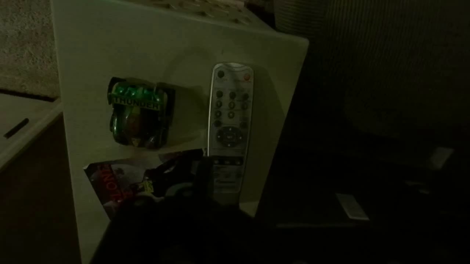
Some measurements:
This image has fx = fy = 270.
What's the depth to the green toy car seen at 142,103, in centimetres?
It's roughly 26.4 cm from the lens.
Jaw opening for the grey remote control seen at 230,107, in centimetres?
Somewhere near 4.5 cm.
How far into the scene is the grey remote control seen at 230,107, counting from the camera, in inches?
About 11.4 in from the camera.
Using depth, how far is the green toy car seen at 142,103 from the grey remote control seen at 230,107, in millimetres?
My estimate is 89 mm.
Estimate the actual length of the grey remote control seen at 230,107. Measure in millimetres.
About 149 mm, I think.
